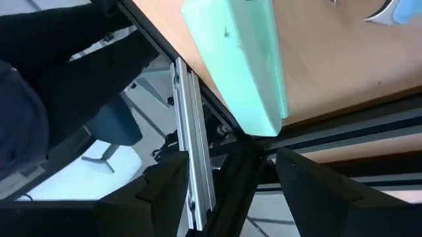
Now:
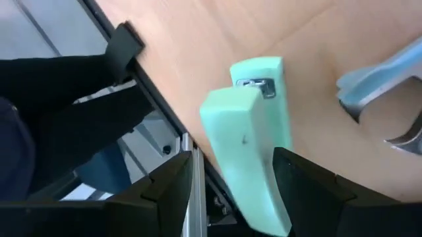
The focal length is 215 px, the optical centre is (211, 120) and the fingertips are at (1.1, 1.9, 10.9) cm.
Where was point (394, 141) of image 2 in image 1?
[371, 16]
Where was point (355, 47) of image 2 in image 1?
out of view
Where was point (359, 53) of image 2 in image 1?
out of view
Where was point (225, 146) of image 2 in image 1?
[207, 42]
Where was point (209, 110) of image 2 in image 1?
[190, 6]
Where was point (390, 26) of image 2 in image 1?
out of view
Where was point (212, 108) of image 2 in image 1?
[192, 3]
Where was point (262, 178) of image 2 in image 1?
[248, 74]
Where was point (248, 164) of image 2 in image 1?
[232, 59]
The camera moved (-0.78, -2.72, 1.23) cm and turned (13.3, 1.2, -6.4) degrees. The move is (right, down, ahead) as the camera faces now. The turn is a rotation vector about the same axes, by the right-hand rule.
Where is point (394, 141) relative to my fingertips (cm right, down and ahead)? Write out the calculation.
Same point in image 1: (371, 16)
Lens distortion: small
Without the rotation = (371, 16) rotated by (-13.3, -1.2, 6.4) degrees = (360, 89)
Shift in y = 89 - 141 = -52 px
Pixels from centre = 89 - 120 = -31 px
Depth = (focal length * move down - pixels from centre * move ahead) / shift = (215 * (-2.72) - (-31) * 1.23) / (-52) = (-584.8 - (-38.13)) / (-52) = -546.67 / (-52) = 10.5 cm
Right of the camera = (x - centre x) * depth / focal length = (394 - 211) * 10.5 / 215 = 8.9 cm
Down from the camera = (y - centre y) * depth / focal length = (141 - 120) * 10.5 / 215 = 1.0 cm
Offset = (right, down, depth) - fingertips = (8.9, 1.0, 10.5) - (1.1, 1.9, 10.9) = (7.8, -0.9, -0.4) cm
Between the fingers? no
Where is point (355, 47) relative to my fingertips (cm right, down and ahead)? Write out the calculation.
Same point in image 1: out of view, so can't triangulate
Depth: about 10.7 cm
Right of the camera = (x - centre x) * depth / focal length = (355 - 211) * 10.7 / 215 = 7.2 cm
Down from the camera = (y - centre y) * depth / focal length = (47 - 120) * 10.7 / 215 = -3.6 cm
Offset = (right, down, depth) - fingertips = (7.2, -3.6, 10.7) - (1.1, 1.9, 10.9) = (6.1, -5.5, -0.2) cm
Between the fingers? no
